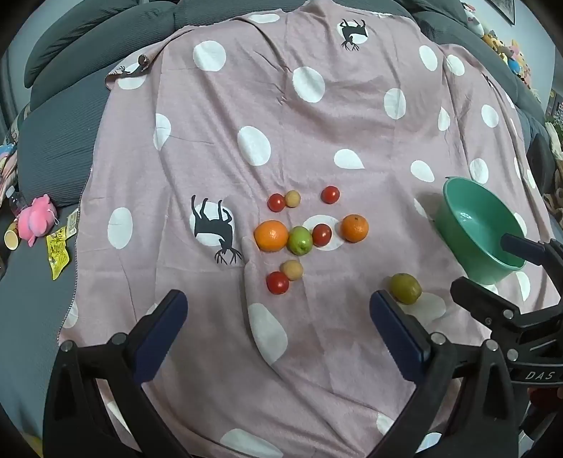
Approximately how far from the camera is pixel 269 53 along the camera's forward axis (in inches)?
11.74

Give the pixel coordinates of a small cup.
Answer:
(10, 239)

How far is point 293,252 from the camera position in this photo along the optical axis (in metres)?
0.294

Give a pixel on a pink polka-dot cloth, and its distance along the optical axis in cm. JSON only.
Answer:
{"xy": [316, 138], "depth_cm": 39.9}

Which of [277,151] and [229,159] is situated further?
[277,151]

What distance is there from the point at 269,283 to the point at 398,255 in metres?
0.189

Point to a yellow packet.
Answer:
(58, 251)

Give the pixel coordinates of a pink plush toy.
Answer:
(34, 218)

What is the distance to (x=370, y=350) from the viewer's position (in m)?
0.179

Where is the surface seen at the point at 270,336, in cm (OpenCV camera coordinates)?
(-1.1, 10.8, 20.3)

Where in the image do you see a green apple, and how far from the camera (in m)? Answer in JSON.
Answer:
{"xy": [300, 239], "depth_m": 0.288}

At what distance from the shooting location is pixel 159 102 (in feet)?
0.945

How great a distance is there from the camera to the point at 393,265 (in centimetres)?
27.8

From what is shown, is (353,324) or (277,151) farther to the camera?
(277,151)

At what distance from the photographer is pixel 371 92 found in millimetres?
349

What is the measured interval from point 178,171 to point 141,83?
237mm

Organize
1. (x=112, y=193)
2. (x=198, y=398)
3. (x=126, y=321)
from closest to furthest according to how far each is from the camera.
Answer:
(x=198, y=398) < (x=126, y=321) < (x=112, y=193)

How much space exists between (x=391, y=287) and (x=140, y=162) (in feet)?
1.403

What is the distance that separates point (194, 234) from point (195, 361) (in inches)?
6.59

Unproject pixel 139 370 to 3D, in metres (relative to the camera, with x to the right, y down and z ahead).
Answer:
(-0.052, 0.052, 0.055)

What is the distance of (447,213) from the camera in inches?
10.10

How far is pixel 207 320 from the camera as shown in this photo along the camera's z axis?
232mm
